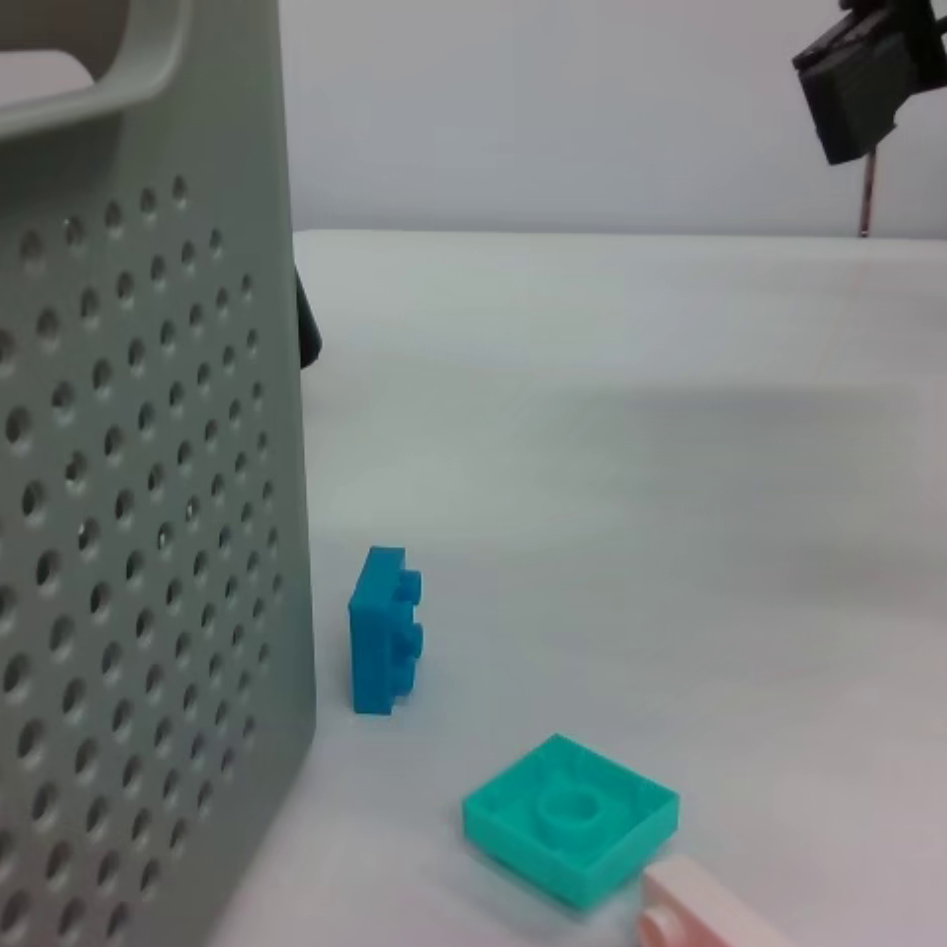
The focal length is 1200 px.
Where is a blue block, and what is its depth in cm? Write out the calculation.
Pixel: (386, 633)
Edges: (385, 546), (385, 714)
Size in the image = 714 − 546 = 168 px
Actual size ≈ 4.3 cm
Depth = focal length × actual size / size in the image = 1200 × 4.3 / 168 = 30.7 cm
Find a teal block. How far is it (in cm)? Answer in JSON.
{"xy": [570, 815], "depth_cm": 24.5}
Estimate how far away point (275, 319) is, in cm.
22.9
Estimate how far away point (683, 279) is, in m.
0.650
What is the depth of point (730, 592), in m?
0.348
